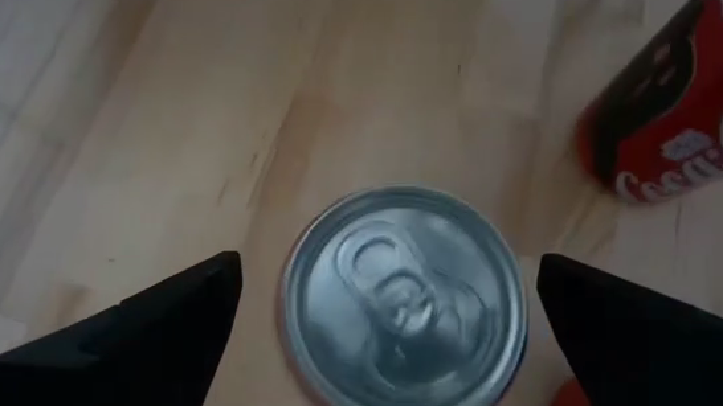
(1) How far do the fingertips need to slide left or right to match up with the red can at 677,126?
[A] left: 113 mm
[B] right: 113 mm
Solution: B
(2) What distance is the red can at 677,126 from the camera at?
[A] 345 mm
[B] 111 mm
[C] 237 mm
[D] 162 mm
Solution: D
(3) What is the vertical displacement of the red can at 677,126 from the gripper axis in the tool frame?
[A] down: 27 mm
[B] up: 27 mm
Solution: B
